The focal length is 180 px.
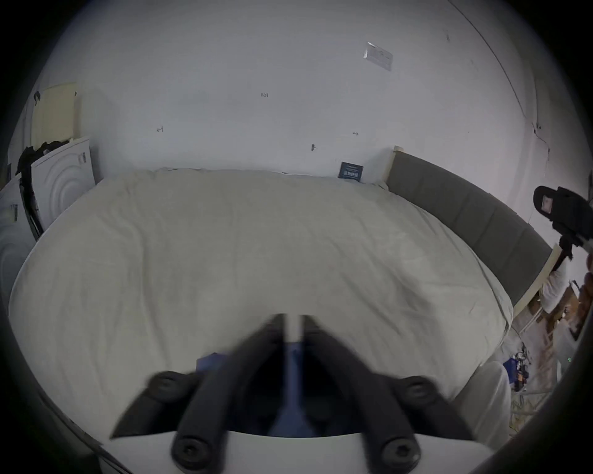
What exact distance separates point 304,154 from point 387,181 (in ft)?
2.02

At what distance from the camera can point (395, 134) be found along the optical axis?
40.09 inches

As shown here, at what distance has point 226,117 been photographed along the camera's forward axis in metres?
0.80

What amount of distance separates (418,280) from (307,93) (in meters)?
1.08

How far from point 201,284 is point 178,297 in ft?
0.17

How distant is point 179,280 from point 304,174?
100.6 cm

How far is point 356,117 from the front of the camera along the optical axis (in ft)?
3.04

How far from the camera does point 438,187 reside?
0.70m

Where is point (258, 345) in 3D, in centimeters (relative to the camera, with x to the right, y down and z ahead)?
(-1.8, 5.1, 7.2)

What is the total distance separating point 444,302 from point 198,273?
603 mm

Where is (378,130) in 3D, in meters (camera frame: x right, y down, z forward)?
(0.567, -0.746, 0.994)

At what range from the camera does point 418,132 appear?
3.337 ft

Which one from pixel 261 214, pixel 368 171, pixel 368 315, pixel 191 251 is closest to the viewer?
pixel 368 315

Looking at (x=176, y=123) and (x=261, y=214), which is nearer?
(x=261, y=214)

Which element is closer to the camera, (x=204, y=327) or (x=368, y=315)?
(x=204, y=327)

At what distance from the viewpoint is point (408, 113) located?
0.92 metres

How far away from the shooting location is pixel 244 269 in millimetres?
348

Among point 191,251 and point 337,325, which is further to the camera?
point 191,251

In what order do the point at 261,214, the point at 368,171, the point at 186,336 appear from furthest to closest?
the point at 368,171
the point at 261,214
the point at 186,336

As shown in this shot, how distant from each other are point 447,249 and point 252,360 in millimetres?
785

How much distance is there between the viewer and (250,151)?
95.3 centimetres

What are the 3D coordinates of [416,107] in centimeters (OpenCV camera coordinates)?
(91.9, -99.9, 88.9)

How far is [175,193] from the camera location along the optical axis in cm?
57.2
